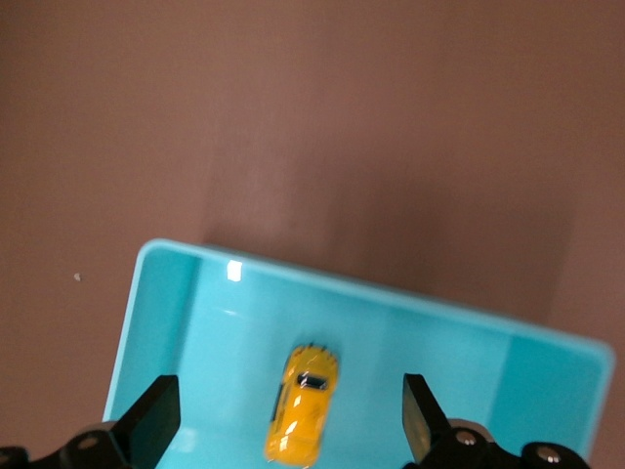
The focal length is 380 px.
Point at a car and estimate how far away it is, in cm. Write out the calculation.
Pixel: (304, 415)
Endpoints: (277, 399), (328, 412)
Span in pixels = sqrt((328 - 277)^2 + (412 - 399)^2) = 53 px
Physical span: about 4.3 cm
Depth = focal length * physical span / span in pixels = 380 * 4.3 / 53 = 30.8 cm
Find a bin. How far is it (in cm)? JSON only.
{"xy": [127, 332], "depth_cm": 23.8}
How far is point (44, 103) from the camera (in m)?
0.324
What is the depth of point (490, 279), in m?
0.347
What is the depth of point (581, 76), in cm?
33.9
